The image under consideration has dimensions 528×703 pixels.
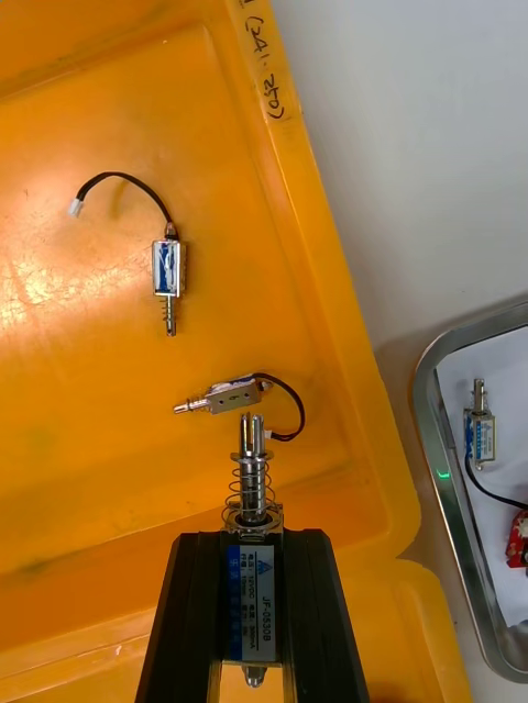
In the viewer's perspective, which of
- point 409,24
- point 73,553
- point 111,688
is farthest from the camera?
point 111,688

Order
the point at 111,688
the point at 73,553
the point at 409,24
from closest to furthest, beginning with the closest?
the point at 409,24, the point at 73,553, the point at 111,688

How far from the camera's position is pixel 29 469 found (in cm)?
27.5

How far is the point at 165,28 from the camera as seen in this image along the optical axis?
21.7 centimetres

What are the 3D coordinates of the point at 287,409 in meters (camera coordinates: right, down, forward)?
(0.021, 0.042, 0.269)

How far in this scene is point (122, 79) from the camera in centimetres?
22.8

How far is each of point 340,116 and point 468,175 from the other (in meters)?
0.08

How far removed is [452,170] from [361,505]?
0.20 m

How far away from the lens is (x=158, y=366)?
0.858 ft

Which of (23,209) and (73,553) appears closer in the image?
(23,209)

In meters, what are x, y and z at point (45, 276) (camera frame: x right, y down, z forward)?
(-0.120, -0.037, 0.249)

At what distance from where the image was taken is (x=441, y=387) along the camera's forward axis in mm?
267

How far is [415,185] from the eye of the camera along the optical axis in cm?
24.4

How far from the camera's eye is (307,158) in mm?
176

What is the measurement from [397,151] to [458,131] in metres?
0.04

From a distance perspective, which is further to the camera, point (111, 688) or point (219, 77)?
point (111, 688)

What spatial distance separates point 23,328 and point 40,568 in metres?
0.16

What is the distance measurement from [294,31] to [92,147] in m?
0.12

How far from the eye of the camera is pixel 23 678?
23.1 cm

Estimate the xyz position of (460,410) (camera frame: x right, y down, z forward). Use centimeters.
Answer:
(13.0, 4.4, 27.1)

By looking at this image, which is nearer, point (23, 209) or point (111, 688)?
point (23, 209)

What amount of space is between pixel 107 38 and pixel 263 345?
17.8cm

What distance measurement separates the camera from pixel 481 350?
26.3 centimetres
